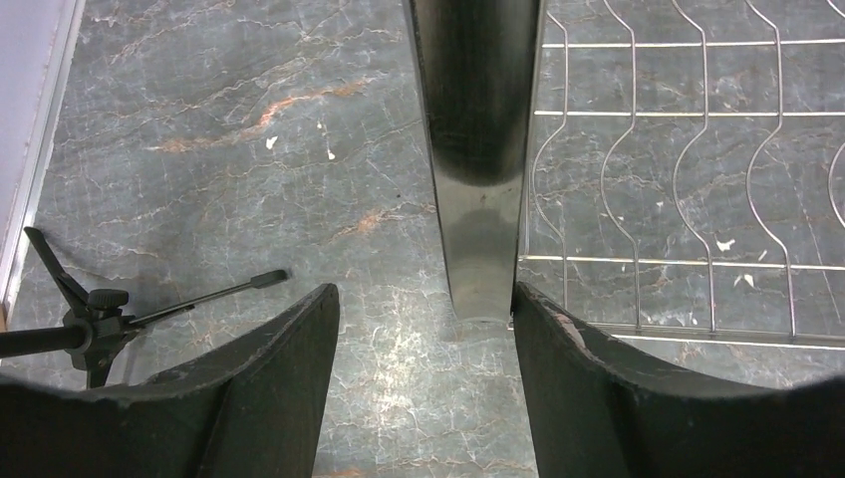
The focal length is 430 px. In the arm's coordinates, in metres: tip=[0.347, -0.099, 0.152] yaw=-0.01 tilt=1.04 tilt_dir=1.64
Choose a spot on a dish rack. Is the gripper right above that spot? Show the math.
Dish rack: pixel (691, 141)
Going straight down, the gripper lands at: (452, 299)
Error right in the image ≈ 0.158 m
Error up in the image ≈ 0.102 m
Image right, in the arm's axes = (cos(yaw), sin(yaw)) = (cos(-0.01), sin(-0.01)) = (1.000, -0.010)
Image up, in the arm's axes = (-sin(yaw), cos(yaw)) = (0.010, 1.000)
Move = error right * image right + error up * image up = 0.158 * (1.000, -0.010) + 0.102 * (0.010, 1.000) = (0.159, 0.100) m
Target = tip + move = (0.347, -0.099) + (0.159, 0.100) = (0.506, 0.001) m
Distance to move = sqrt(0.159^2 + 0.100^2) = 0.188 m
Lined up (within 0.02 m)? 0.188 >= 0.02, so no
